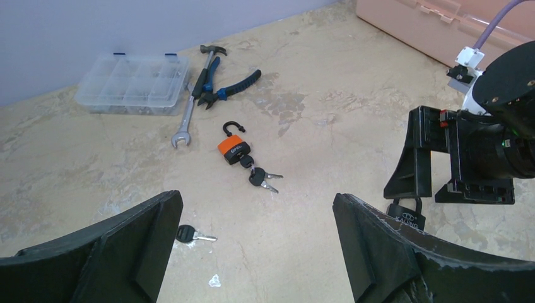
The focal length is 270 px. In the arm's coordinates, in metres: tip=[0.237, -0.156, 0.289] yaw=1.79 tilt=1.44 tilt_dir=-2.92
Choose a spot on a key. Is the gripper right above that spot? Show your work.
Key: pixel (188, 235)
Spot straight below the gripper: (276, 283)
Error right in the image ≈ -0.132 m
Error up in the image ≈ 0.066 m
Image right, in the arm's axes = (cos(yaw), sin(yaw)) = (cos(1.79), sin(1.79)) = (-0.217, 0.976)
Image up, in the arm's axes = (-sin(yaw), cos(yaw)) = (-0.976, -0.217)
Move = error right · image right + error up · image up = -0.132 · (-0.217, 0.976) + 0.066 · (-0.976, -0.217) = (-0.036, -0.143) m
Goal = tip + move = (0.237, -0.156) + (-0.036, -0.143) = (0.201, -0.299) m
Distance to move = √((-0.036)² + (-0.143)²) = 0.147 m
Lined up (within 0.02 m)? 0.147 ≥ 0.02, so no
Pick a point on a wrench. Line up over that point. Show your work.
Wrench: pixel (181, 136)
Spot straight below the gripper: (276, 283)
Error right in the image ≈ -0.173 m
Error up in the image ≈ 0.251 m
Image right, in the arm's axes = (cos(yaw), sin(yaw)) = (cos(1.79), sin(1.79)) = (-0.217, 0.976)
Image up, in the arm's axes = (-sin(yaw), cos(yaw)) = (-0.976, -0.217)
Move = error right · image right + error up · image up = -0.173 · (-0.217, 0.976) + 0.251 · (-0.976, -0.217) = (-0.207, -0.223) m
Goal = tip + move = (0.237, -0.156) + (-0.207, -0.223) = (0.030, -0.379) m
Distance to move = √((-0.207)² + (-0.223)²) = 0.304 m
Lined up before moving (within 0.02 m)? 0.304 ≥ 0.02, so no
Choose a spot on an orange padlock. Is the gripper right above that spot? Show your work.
Orange padlock: pixel (235, 148)
Spot straight below the gripper: (276, 283)
Error right in the image ≈ -0.066 m
Error up in the image ≈ 0.207 m
Image right, in the arm's axes = (cos(yaw), sin(yaw)) = (cos(1.79), sin(1.79)) = (-0.217, 0.976)
Image up, in the arm's axes = (-sin(yaw), cos(yaw)) = (-0.976, -0.217)
Move = error right · image right + error up · image up = -0.066 · (-0.217, 0.976) + 0.207 · (-0.976, -0.217) = (-0.188, -0.109) m
Goal = tip + move = (0.237, -0.156) + (-0.188, -0.109) = (0.049, -0.265) m
Distance to move = √((-0.188)² + (-0.109)²) = 0.217 m
Lined up (within 0.02 m)? 0.217 ≥ 0.02, so no
